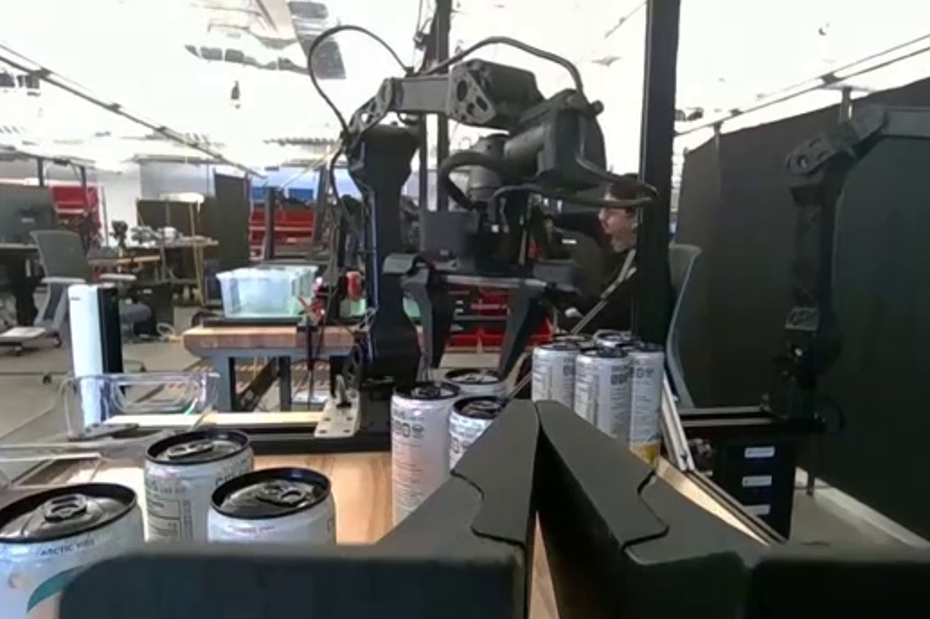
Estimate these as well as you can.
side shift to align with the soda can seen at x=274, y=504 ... Left by 11 cm.
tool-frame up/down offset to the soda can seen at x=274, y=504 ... Down by 12 cm.
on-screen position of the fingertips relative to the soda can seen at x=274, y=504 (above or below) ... Above.
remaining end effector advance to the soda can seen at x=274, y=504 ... 13 cm.
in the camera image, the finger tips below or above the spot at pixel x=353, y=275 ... Below.
